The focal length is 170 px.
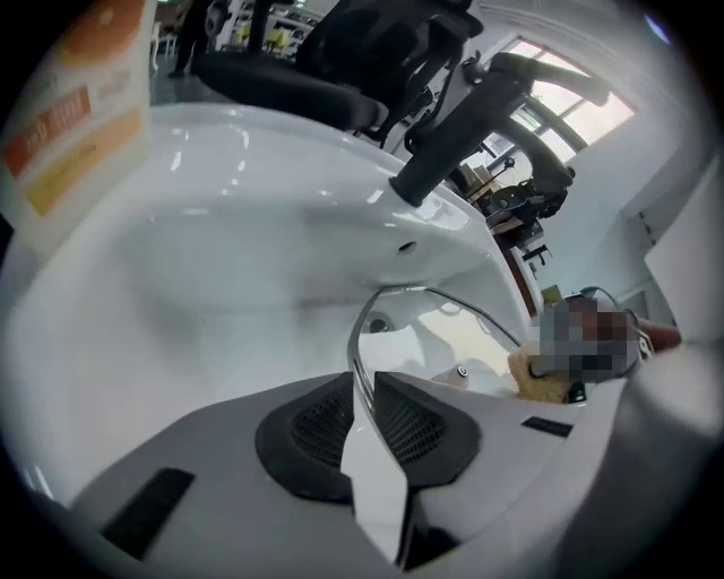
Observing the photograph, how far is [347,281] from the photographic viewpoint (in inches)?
7.48

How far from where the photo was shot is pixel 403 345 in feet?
0.76

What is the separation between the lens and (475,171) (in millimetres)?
2544

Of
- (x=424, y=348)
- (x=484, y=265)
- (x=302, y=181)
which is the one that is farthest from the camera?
(x=484, y=265)

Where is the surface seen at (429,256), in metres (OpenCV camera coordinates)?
(0.088, -0.044, 0.217)

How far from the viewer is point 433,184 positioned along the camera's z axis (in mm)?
149

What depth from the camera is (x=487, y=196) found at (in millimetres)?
2527

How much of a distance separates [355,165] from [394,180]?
0.04m

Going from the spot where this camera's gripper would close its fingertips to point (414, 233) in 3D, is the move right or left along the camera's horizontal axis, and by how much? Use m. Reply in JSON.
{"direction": "right", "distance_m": 0.045}

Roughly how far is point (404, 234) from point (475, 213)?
29.1 cm

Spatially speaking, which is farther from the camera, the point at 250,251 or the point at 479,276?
the point at 479,276

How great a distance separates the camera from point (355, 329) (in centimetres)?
20.9

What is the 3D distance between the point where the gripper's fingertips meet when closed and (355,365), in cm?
8.4

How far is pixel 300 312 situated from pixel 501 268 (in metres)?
0.39

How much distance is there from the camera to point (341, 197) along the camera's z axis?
0.12 meters

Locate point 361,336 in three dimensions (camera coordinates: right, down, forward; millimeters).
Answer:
(-2, 58, 209)

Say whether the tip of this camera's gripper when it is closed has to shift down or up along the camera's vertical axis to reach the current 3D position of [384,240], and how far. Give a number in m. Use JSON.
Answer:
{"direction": "up", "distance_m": 0.100}

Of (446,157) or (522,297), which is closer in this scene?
(446,157)

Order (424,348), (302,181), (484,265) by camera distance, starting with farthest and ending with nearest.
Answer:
(484,265) > (424,348) > (302,181)

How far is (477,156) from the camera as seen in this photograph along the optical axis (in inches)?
108.10

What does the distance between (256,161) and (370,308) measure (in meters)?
0.20

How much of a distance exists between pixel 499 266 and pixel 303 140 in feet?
1.31

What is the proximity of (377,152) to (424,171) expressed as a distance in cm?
7.0

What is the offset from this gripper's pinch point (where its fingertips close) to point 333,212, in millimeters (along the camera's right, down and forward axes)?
(-29, -109, 6)

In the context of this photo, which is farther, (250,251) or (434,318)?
(434,318)

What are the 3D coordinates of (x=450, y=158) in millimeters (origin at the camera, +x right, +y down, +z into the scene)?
(80, -119, 123)

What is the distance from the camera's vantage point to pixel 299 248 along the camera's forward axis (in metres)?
0.13
